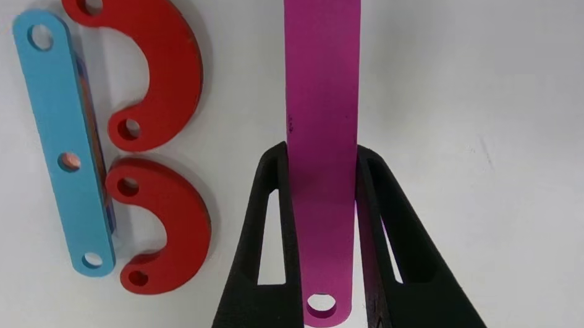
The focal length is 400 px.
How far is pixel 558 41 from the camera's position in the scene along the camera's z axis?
0.547 ft

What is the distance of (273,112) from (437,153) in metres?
0.078

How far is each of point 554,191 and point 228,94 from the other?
162mm

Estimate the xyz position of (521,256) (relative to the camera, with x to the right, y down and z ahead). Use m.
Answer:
(0.120, 0.049, 0.205)

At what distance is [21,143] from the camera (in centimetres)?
18.0

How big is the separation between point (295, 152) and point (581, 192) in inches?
6.28

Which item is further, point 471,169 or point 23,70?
point 471,169

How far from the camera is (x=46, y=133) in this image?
0.543ft

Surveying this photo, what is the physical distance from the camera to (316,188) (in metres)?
0.122

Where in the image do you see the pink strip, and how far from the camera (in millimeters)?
(322, 141), 117 millimeters

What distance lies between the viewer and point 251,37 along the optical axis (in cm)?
16.5

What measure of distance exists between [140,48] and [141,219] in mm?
83

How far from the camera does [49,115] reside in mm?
163

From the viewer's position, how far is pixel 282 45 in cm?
16.6

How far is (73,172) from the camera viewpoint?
172 mm

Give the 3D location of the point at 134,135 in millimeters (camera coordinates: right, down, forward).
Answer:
(-70, -13, 178)

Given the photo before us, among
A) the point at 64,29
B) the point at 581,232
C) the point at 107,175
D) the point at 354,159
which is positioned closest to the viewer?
the point at 354,159

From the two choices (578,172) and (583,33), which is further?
(578,172)
